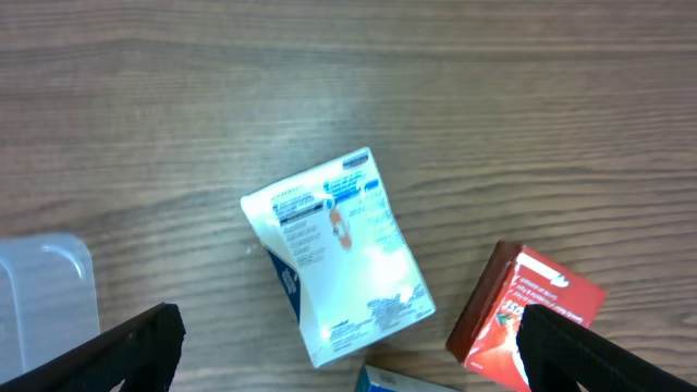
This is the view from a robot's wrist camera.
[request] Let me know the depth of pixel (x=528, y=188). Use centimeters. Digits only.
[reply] 25.5
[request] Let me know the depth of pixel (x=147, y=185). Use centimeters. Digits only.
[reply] 22.9
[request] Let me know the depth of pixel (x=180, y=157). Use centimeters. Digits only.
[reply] 23.0
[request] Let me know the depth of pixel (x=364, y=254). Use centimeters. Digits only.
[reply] 20.2
